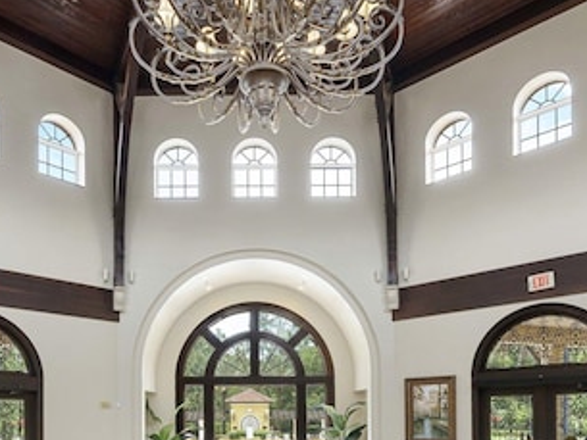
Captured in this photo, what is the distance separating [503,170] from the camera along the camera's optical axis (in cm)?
1017

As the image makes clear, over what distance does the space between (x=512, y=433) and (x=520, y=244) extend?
2.52 m

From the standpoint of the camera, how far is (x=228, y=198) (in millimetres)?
11424

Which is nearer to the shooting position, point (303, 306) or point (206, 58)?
point (206, 58)

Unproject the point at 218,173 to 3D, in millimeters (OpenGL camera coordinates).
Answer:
(-1176, 707, -11460)

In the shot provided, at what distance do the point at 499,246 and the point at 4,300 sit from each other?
6673mm

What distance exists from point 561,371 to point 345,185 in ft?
13.9

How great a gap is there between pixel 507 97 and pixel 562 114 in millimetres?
828

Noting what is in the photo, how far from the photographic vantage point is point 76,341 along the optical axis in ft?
34.0

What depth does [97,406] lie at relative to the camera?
34.3 feet

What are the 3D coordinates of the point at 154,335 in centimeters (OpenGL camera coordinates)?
(-237, -198, -1235)

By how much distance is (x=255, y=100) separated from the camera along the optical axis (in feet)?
16.9

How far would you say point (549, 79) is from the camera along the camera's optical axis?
9.99 metres

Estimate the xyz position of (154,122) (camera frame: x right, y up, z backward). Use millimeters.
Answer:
(-2155, 1509, -11422)

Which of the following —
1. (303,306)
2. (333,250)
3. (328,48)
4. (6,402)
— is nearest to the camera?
(328,48)

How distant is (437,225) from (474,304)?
52.1 inches

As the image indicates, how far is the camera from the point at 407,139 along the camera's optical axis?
11.4 metres

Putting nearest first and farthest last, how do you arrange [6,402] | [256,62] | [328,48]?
1. [256,62]
2. [328,48]
3. [6,402]

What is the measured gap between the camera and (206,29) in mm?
4990

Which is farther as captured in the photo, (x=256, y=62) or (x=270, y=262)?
(x=270, y=262)

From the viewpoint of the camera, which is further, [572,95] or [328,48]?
[572,95]

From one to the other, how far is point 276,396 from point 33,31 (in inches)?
309

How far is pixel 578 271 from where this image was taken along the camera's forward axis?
9.24 m
